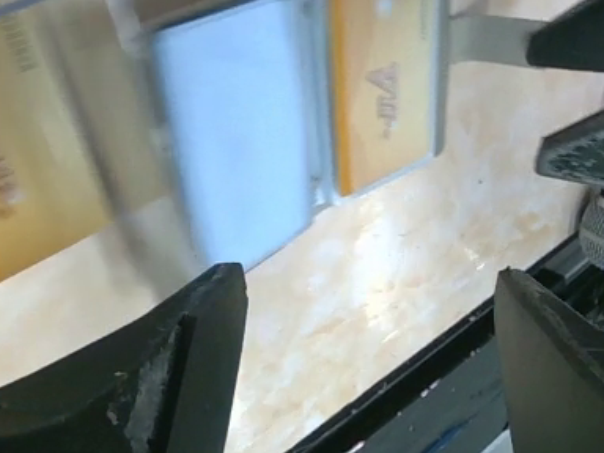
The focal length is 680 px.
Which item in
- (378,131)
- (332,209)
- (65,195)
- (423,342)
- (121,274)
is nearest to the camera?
(65,195)

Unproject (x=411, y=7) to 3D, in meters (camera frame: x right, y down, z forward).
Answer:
(0.043, -0.085, 0.258)

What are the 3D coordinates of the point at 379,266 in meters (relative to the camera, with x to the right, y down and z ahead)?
(0.040, 0.020, 0.339)

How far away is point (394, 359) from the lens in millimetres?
386

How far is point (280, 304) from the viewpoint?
1.002 ft

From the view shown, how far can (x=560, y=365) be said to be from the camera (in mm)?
93

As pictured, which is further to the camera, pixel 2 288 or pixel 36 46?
pixel 2 288

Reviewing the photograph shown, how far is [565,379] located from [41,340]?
0.19m

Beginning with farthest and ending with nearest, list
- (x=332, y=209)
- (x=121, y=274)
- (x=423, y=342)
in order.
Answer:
(x=423, y=342), (x=332, y=209), (x=121, y=274)

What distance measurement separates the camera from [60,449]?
0.216 feet

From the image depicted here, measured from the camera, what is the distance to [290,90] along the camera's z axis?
23.7cm

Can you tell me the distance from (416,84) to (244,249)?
0.330 feet

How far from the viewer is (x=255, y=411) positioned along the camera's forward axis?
1.075ft

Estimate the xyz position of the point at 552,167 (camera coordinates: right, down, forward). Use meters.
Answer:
(0.074, -0.017, 0.194)

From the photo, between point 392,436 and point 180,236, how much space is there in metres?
0.23

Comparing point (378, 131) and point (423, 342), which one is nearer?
point (378, 131)

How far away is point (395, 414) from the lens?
0.42 metres

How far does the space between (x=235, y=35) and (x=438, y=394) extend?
0.994 ft

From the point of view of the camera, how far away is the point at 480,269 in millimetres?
408

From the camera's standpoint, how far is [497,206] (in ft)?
1.27

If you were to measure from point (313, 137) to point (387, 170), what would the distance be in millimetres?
47

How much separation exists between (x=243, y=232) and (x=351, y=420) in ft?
0.62

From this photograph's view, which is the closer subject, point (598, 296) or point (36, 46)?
point (36, 46)
